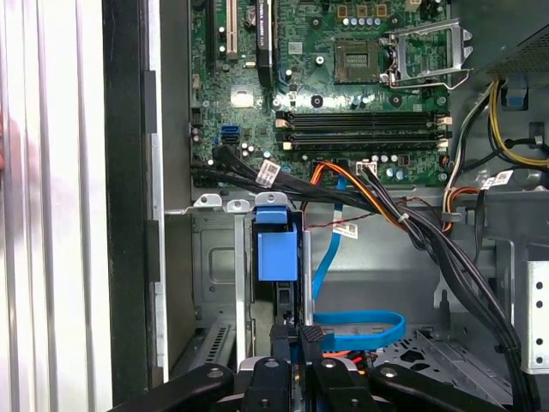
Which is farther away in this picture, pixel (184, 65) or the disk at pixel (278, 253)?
pixel (184, 65)
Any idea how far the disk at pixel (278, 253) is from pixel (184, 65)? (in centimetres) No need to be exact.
21 cm
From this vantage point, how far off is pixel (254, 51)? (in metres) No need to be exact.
0.32 m
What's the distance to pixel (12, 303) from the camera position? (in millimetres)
349 mm
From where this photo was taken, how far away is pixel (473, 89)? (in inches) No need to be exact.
13 in
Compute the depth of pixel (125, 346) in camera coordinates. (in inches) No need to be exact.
7 in
